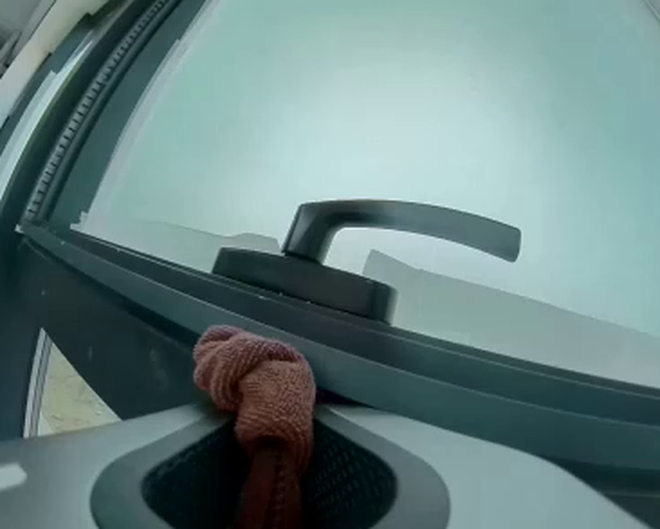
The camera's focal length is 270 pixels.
Measured from the camera, the farther of the spot at pixel (x=76, y=226) and the spot at pixel (x=56, y=336) is the spot at pixel (x=76, y=226).
The spot at pixel (x=87, y=74) lies at roughly 27.5 cm from the camera.
The extra depth of the spot at pixel (x=152, y=230) over the spot at pixel (x=222, y=371) is 17.1 cm.
The distance of the spot at pixel (x=222, y=371) from the spot at pixel (x=439, y=246) is about 14.9 cm.
Measured from the camera, the spot at pixel (x=91, y=325) is 14.9 cm away.
The distance from the camera to the spot at pixel (x=439, y=246) is 17.6 cm.
